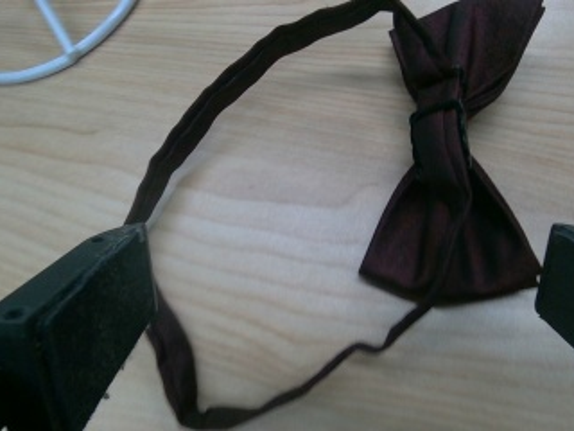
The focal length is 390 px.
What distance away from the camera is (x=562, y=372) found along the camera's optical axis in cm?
12.2

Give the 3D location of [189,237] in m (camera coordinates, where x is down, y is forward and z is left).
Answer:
(0.009, 0.167, 0.041)

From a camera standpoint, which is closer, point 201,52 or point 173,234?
point 173,234

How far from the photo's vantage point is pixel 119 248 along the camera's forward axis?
0.08m

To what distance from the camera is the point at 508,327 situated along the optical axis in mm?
129

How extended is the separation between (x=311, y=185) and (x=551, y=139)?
9.7 cm

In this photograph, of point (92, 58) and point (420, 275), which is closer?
point (420, 275)

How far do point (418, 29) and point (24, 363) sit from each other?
0.16m

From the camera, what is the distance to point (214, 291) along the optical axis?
156mm

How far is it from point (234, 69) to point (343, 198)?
0.08 m

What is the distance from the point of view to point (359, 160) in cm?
16.0

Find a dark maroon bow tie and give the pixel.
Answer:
[456, 180]

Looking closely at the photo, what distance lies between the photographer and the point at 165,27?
20.8cm

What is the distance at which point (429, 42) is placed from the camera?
0.15 m

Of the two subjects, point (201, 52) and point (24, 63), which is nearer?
point (201, 52)

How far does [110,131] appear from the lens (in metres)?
0.19

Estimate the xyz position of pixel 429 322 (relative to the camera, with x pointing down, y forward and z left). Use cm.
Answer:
(3.8, 13.6, -5.1)

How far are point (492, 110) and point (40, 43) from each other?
23.6cm
